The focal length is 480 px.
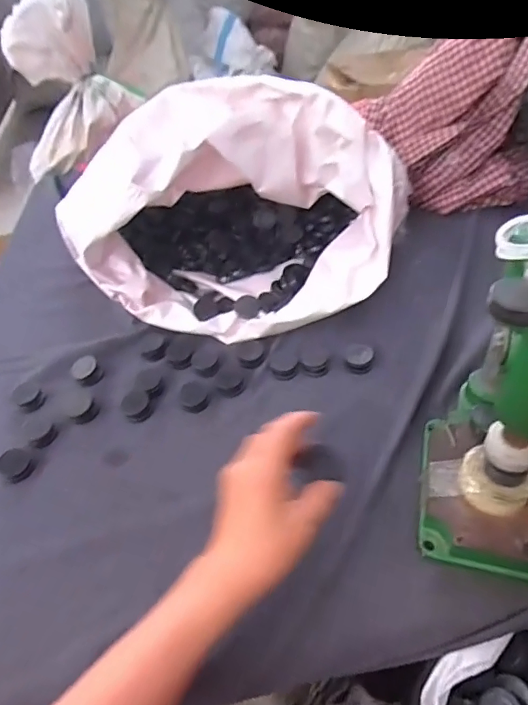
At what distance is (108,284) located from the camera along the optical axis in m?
0.615

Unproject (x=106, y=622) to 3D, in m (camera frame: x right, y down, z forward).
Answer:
(-0.135, 0.231, 0.410)

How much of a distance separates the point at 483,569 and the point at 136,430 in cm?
36.7

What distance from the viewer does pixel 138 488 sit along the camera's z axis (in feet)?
1.582

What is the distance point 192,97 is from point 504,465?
1.674 ft

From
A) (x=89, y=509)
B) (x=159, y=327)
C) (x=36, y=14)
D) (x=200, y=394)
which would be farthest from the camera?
(x=36, y=14)

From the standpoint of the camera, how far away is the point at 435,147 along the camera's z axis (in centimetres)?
73.0

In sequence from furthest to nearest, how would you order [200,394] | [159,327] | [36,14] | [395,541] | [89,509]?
1. [36,14]
2. [159,327]
3. [200,394]
4. [89,509]
5. [395,541]

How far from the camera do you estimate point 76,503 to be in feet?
1.543

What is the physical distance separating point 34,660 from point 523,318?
1.481 ft

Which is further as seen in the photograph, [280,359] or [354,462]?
[280,359]

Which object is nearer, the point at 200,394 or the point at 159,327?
the point at 200,394

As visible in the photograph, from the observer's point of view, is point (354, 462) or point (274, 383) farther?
point (274, 383)

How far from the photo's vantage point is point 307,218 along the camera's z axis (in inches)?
28.80

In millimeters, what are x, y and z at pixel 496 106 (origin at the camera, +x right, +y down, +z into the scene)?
(336, -356, 693)

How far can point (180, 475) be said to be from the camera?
49.5 cm

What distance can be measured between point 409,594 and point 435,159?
2.131 ft

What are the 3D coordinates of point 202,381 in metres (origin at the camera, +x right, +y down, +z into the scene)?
(-0.075, 0.035, 0.577)

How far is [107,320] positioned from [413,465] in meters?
0.508

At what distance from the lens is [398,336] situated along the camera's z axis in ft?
2.029

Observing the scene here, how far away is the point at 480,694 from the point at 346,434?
242mm

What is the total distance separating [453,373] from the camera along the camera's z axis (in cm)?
54.7

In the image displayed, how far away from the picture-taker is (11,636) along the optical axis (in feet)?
1.316
